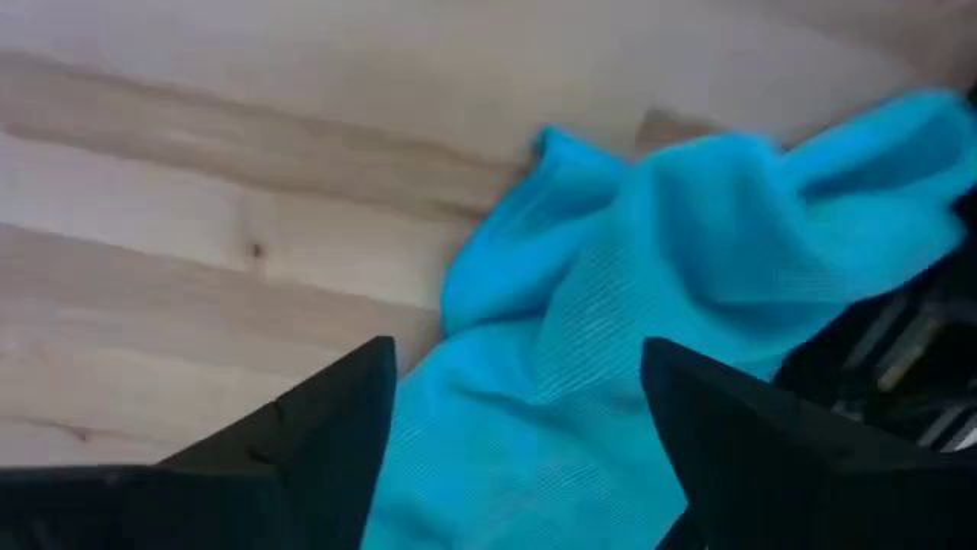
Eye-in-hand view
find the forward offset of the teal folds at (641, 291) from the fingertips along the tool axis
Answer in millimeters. 34mm
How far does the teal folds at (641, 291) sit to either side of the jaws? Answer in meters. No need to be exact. Right: 0.03m
